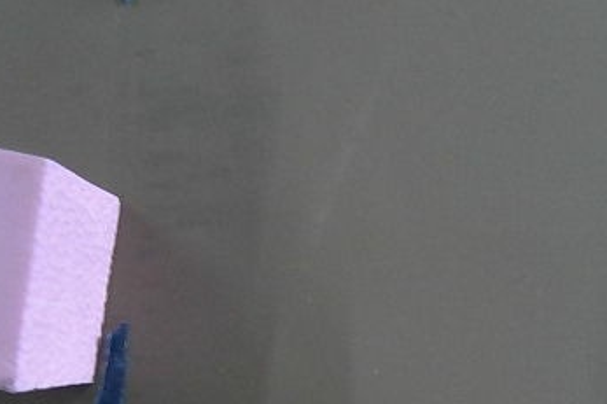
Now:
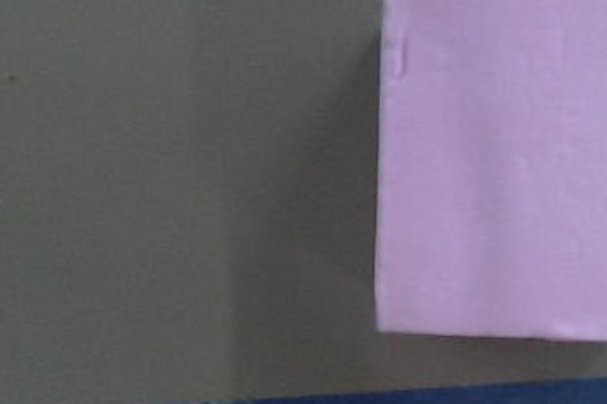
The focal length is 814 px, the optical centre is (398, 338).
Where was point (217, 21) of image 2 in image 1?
out of view
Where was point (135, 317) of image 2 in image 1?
out of view
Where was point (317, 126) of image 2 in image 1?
out of view
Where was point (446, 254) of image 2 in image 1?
out of view
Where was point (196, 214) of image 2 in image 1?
out of view
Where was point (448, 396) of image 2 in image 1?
out of view
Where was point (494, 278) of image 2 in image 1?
out of view
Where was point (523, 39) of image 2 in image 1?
out of view
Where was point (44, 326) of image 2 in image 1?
out of view
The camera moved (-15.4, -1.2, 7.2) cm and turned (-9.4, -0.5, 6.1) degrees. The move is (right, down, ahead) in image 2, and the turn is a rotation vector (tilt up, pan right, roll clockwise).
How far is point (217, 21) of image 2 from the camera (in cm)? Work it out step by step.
Match in image 1: out of view, so can't triangulate
Estimated depth ≈ 18.0 cm
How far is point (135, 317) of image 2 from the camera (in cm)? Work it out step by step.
Match in image 1: out of view, so can't triangulate
Estimated depth ≈ 18.9 cm
